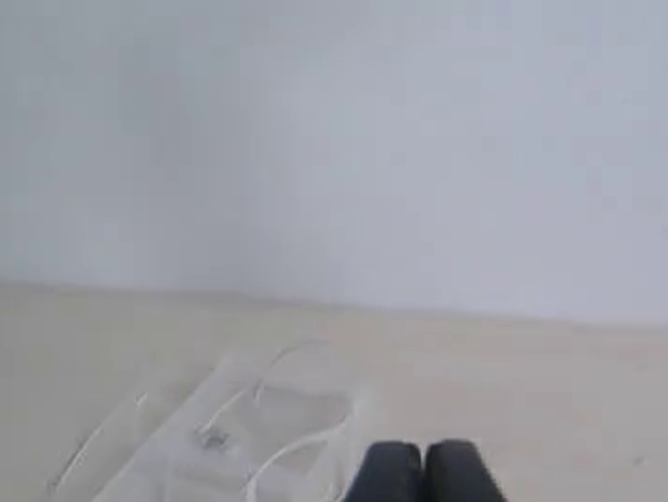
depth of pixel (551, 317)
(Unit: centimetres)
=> I'd say 69.5 centimetres.
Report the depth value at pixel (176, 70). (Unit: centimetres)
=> Looks like 64.9 centimetres.
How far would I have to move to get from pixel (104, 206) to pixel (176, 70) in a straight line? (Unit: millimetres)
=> Best guess: 132 millimetres.
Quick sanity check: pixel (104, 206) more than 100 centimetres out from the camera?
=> No
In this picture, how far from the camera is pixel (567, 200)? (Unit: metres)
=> Looks like 0.639 metres.
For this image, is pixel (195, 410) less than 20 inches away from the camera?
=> No
